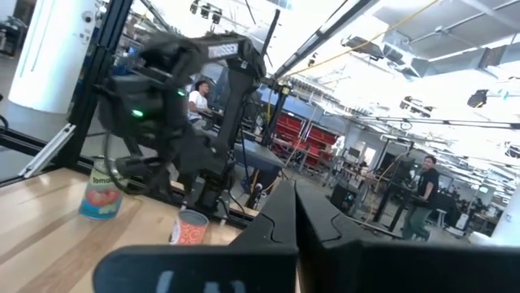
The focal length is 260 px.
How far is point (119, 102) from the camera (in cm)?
33.4
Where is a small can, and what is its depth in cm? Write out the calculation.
Location: (192, 222)
Edges: (174, 224), (204, 235)
Apparent size = √((204 − 174)² + (235 − 224)²) = 32 px
True size ≈ 6.3 cm
Depth = focal length × true size ÷ apparent size = 260 × 6.3 ÷ 32 = 51.2 cm
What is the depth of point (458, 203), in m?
4.38
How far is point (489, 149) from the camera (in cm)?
424.6
